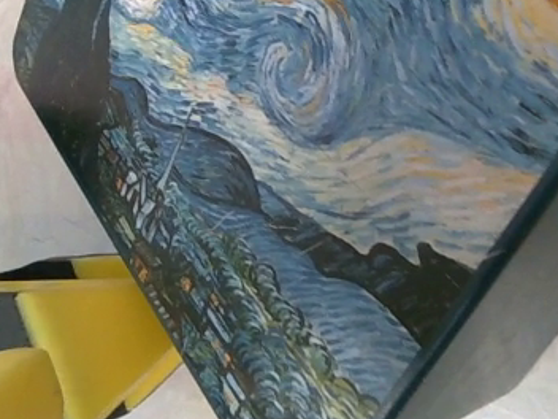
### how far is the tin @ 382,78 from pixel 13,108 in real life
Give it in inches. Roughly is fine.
14

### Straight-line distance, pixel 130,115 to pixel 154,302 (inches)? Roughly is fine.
2

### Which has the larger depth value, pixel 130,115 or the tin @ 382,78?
pixel 130,115

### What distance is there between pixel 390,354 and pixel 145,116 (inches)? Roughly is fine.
3

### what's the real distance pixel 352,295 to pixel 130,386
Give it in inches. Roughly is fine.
3

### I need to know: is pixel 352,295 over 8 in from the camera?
no

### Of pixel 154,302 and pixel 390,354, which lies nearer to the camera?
pixel 390,354

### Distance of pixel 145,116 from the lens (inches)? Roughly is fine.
6

